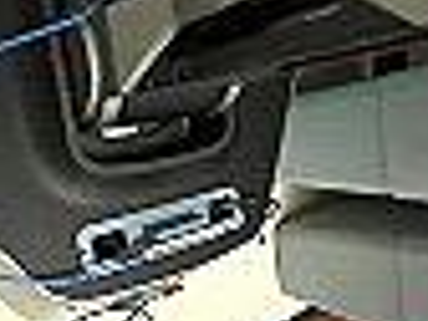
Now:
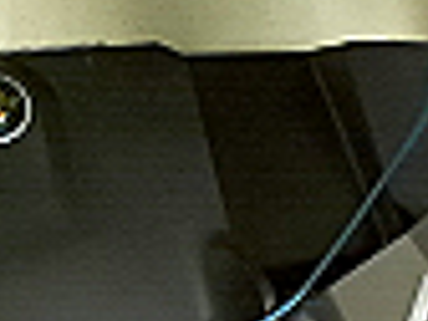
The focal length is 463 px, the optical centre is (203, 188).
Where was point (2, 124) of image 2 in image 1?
out of view
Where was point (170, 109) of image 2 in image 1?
out of view
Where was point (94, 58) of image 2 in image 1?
out of view
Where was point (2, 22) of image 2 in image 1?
out of view
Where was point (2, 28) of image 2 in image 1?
out of view
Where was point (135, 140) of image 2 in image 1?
out of view
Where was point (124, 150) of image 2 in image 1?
out of view
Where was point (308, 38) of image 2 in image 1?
out of view
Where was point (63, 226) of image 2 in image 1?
out of view
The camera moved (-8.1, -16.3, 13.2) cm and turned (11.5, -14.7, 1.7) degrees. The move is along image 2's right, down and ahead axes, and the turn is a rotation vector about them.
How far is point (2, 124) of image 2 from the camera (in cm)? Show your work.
Match in image 1: out of view, so can't triangulate
Depth ≈ 35.0 cm
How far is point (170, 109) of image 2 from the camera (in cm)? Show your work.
Match in image 1: out of view, so can't triangulate
Depth ≈ 40.8 cm
